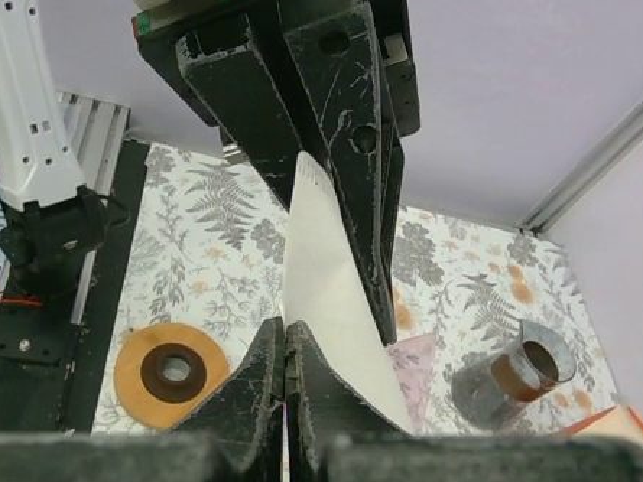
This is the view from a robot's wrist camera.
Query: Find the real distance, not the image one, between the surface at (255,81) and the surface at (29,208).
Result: 38.9 cm.
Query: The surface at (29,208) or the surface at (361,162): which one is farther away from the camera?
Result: The surface at (29,208).
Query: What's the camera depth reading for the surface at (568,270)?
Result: 96.6 cm.
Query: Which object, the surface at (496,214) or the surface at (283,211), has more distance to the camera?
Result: The surface at (496,214).
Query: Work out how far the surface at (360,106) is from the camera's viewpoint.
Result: 16.1 cm.
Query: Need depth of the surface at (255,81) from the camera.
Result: 15.1 cm.
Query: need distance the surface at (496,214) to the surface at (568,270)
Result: 15.8 cm.
